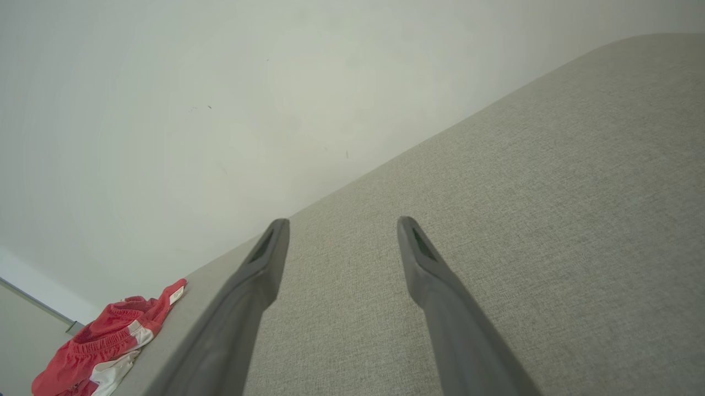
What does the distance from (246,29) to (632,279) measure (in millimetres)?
626

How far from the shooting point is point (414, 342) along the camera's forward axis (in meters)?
0.19

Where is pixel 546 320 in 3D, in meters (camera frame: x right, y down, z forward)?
(0.112, 0.059, 0.154)

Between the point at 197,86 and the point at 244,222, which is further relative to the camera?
the point at 244,222

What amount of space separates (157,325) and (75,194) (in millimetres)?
553

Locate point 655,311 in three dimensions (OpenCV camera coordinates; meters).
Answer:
(0.153, 0.047, 0.129)

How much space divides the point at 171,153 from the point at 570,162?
2.425ft

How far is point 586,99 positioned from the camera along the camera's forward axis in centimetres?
27.9

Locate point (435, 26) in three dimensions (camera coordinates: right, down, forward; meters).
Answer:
(0.144, -0.343, 0.472)

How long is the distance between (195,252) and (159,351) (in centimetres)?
45.4

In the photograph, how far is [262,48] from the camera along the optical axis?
19.76 inches

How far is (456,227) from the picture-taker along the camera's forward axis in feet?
0.78

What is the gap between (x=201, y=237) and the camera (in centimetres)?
75.8

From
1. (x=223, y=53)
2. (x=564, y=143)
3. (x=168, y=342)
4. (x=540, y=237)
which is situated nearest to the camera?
(x=540, y=237)

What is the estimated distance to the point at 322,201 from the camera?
471 mm

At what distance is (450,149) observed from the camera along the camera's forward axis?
1.156 feet

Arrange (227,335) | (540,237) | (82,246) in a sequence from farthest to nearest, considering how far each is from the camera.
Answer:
(82,246) → (540,237) → (227,335)

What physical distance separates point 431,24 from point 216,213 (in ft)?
2.12

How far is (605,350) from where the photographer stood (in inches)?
5.17

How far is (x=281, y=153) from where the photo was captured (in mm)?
611

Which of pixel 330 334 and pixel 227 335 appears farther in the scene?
pixel 330 334

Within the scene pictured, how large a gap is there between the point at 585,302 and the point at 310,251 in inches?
10.75

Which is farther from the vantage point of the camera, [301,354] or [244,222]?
[244,222]
